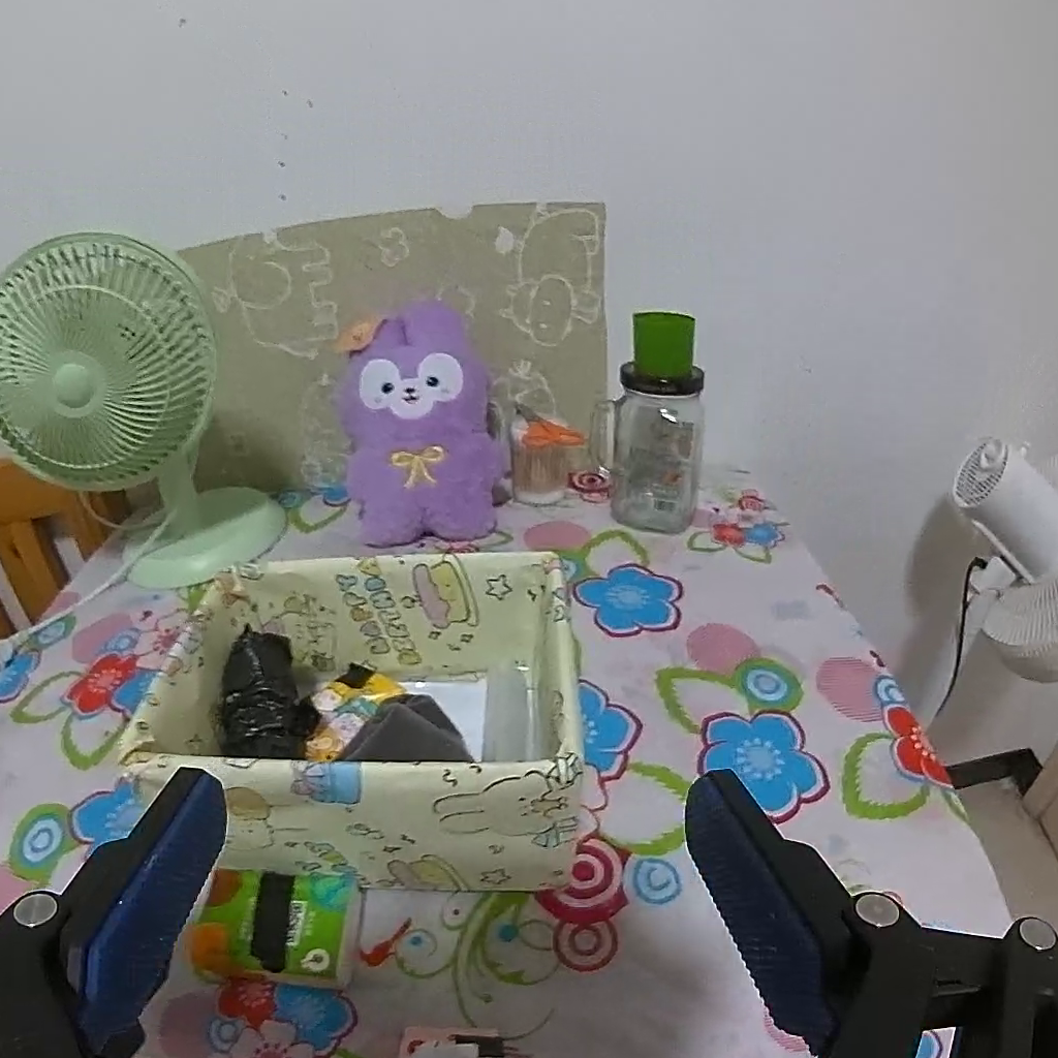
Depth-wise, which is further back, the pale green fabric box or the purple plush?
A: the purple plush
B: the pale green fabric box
A
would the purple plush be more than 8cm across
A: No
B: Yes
B
